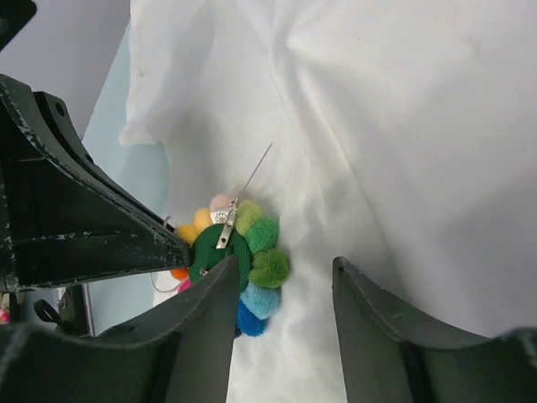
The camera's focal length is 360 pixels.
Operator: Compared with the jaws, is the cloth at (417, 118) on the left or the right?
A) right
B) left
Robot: A
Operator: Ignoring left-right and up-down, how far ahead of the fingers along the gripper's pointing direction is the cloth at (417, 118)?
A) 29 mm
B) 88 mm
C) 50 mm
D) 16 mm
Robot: A
